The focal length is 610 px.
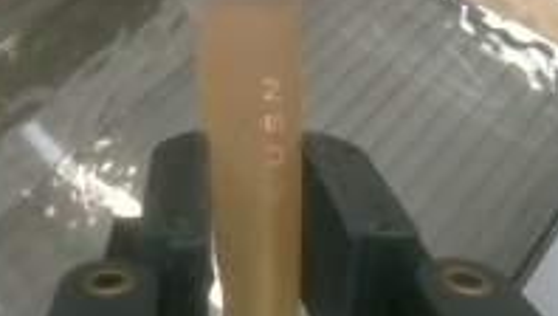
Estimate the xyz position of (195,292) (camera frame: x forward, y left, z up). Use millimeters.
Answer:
(72, 10, -16)

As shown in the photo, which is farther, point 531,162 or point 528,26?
point 528,26

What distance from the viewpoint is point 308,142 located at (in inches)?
3.65

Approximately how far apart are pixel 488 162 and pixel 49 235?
0.590 ft

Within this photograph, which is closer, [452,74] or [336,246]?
[336,246]

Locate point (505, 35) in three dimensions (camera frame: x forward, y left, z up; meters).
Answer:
(0.299, -0.104, 0.057)

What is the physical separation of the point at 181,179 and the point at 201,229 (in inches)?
0.50

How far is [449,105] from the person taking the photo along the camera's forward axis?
277 mm

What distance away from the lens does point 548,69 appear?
0.292 metres

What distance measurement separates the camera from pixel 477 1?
30.5 cm

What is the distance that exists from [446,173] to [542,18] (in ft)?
0.302

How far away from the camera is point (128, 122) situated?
25.4 cm

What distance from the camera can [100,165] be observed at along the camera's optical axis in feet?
0.797

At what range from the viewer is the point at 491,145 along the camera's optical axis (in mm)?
270

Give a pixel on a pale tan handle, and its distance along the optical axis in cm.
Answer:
(255, 170), 8.4 cm

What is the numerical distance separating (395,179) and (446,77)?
5.9cm

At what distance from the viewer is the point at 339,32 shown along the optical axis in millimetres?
291

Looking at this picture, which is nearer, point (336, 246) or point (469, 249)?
point (336, 246)
